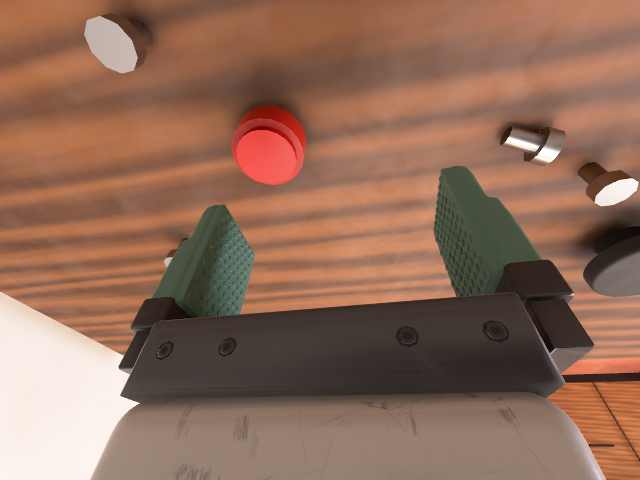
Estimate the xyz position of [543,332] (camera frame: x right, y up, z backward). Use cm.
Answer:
(5.1, -2.1, -6.1)

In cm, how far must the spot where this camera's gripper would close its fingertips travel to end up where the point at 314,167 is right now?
11.7

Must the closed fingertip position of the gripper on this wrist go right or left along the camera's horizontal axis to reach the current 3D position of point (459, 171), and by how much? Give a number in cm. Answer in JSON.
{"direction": "right", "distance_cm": 4.7}

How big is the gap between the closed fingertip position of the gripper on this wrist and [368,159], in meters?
0.118

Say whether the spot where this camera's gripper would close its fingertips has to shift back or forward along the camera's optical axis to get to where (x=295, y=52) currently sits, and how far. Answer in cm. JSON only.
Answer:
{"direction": "forward", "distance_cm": 4.3}

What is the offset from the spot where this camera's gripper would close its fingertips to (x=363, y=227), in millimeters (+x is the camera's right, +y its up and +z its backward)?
(40, 3, -154)

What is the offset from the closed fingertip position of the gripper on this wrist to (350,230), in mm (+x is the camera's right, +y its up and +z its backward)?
(26, 0, -158)

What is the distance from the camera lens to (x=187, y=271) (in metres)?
0.100

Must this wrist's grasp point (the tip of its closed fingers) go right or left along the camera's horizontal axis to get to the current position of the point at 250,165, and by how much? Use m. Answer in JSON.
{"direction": "left", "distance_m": 0.057}

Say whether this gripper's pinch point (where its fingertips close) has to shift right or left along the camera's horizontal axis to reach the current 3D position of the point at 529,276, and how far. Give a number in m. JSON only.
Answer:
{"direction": "right", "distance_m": 0.047}

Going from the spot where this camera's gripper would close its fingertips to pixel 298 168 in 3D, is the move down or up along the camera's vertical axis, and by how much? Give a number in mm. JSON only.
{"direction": "up", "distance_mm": 43}

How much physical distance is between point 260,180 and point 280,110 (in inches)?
2.02

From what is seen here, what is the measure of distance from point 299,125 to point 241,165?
2.03 inches

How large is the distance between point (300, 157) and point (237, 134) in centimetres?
4.6

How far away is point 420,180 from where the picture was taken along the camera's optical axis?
240 millimetres

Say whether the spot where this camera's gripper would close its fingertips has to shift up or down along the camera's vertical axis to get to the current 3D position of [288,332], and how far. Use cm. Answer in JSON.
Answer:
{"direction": "down", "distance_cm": 3.3}

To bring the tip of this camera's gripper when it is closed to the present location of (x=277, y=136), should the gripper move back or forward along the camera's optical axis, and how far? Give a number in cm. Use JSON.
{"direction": "forward", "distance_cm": 4.8}

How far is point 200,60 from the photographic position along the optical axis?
0.179 m

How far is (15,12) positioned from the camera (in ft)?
0.540

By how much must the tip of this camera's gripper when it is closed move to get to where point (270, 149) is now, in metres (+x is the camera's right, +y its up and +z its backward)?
(-0.040, 0.052, -0.055)
